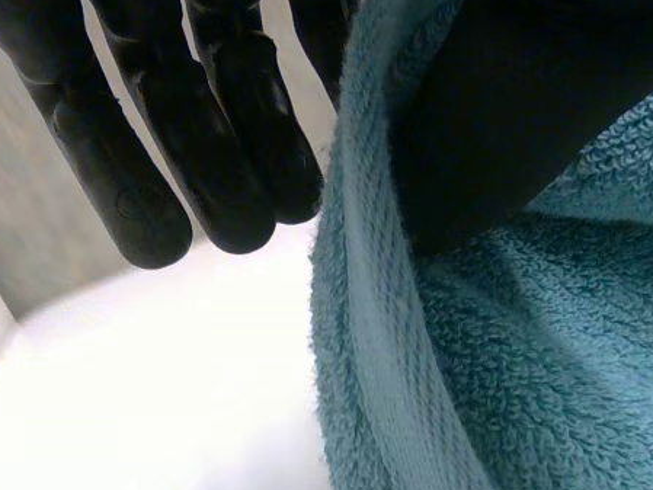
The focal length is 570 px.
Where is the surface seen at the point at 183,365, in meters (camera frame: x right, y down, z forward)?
(-0.106, 0.090, 0.418)

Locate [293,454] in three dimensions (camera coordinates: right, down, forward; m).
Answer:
(-0.017, 0.109, 0.293)

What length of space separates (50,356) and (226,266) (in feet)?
0.611

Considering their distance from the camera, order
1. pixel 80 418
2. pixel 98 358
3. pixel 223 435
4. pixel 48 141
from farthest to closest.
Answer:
pixel 48 141 → pixel 98 358 → pixel 80 418 → pixel 223 435

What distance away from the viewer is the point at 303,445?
297 mm

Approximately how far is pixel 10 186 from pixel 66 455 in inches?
14.94

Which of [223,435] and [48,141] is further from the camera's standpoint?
[48,141]

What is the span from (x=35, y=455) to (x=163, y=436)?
10.4cm

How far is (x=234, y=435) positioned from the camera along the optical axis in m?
0.324

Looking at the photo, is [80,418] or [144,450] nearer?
[144,450]

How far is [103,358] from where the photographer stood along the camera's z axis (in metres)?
0.476

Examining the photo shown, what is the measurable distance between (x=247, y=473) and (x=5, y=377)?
33.8 cm

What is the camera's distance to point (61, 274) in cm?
66.5

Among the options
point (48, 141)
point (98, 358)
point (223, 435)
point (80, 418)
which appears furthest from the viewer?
point (48, 141)

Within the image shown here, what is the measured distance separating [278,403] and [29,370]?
296 millimetres

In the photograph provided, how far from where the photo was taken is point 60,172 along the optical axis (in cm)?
63.1

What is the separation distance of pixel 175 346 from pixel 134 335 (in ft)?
0.226

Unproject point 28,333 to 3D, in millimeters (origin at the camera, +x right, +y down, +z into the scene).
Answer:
(-321, 96, 599)

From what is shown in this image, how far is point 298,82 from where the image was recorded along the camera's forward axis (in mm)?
669

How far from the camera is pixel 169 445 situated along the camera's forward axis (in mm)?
334

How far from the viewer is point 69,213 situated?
0.647 metres

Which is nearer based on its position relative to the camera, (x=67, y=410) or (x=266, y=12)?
(x=67, y=410)

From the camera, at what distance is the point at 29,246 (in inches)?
25.48
